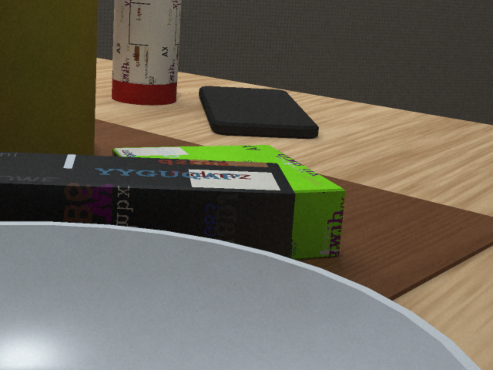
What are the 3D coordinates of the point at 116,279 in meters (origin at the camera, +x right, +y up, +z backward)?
(-0.035, -0.026, -0.249)

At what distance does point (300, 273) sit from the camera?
235 mm

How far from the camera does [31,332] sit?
0.239m

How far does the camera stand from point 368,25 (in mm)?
3489

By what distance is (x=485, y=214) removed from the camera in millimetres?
439

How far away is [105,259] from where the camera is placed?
0.826 feet

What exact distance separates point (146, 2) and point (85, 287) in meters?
0.414

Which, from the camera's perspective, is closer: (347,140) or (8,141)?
(8,141)

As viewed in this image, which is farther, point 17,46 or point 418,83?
point 418,83

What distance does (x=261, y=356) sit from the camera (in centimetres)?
22.7

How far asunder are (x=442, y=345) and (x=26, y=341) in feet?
0.355

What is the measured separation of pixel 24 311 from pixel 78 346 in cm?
1.8

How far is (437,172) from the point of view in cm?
51.6

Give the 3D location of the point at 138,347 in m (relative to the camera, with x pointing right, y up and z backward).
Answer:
(-0.028, -0.042, -0.238)

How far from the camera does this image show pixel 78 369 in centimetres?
23.4

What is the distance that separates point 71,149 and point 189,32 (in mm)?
2850

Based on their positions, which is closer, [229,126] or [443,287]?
[443,287]
